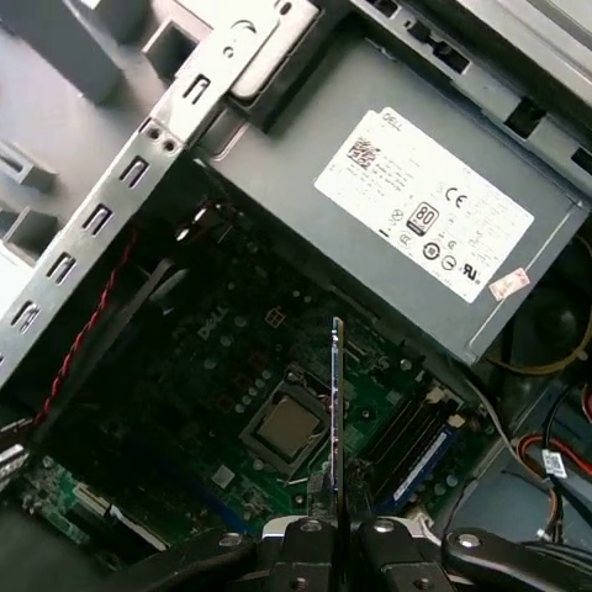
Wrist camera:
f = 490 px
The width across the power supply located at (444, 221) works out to 8.1 centimeters.
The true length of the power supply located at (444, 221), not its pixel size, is 11.8 centimeters.
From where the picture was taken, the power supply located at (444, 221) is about 19.1 centimeters away.
